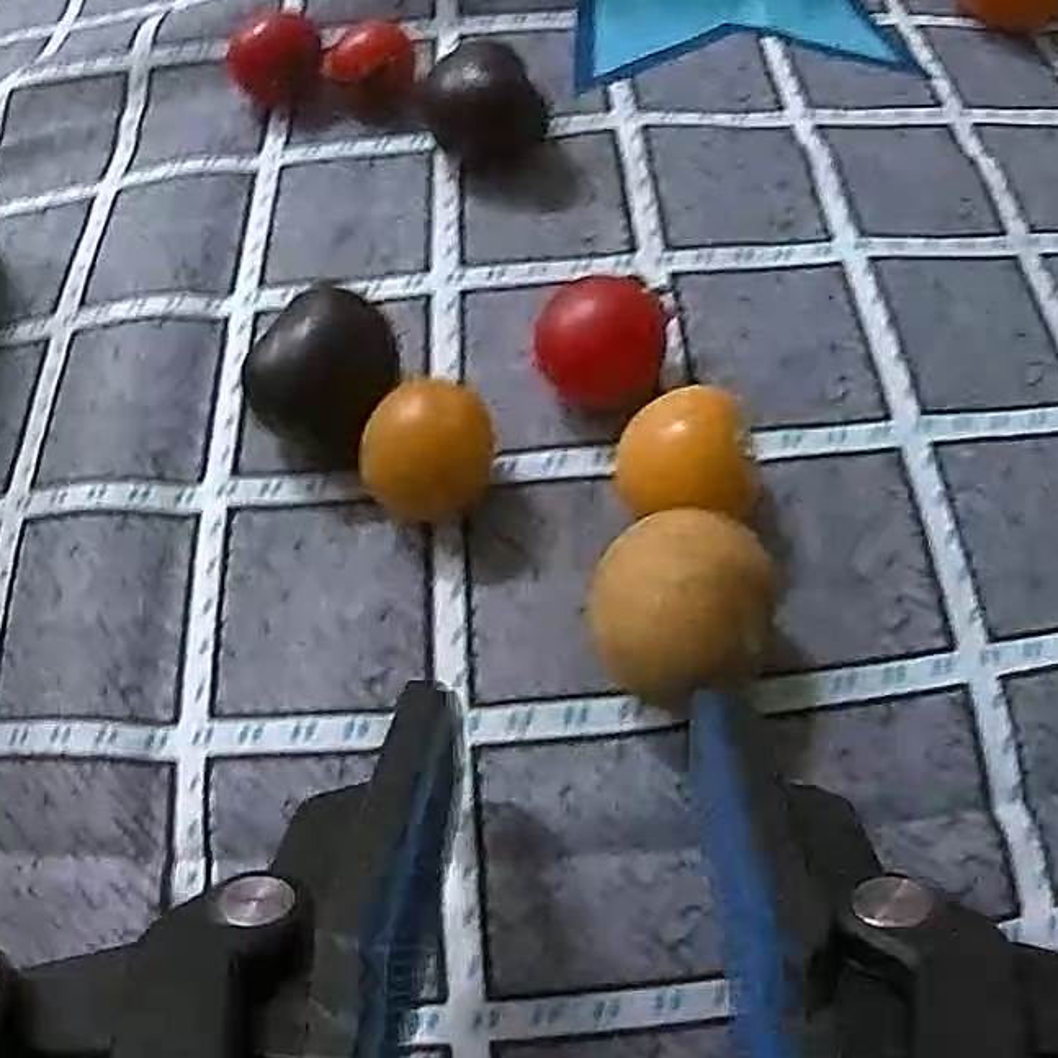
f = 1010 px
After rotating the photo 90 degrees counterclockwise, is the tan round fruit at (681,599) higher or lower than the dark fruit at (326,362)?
higher
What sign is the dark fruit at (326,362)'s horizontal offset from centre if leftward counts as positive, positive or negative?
positive
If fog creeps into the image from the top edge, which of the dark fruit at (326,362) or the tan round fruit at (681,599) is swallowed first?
the dark fruit
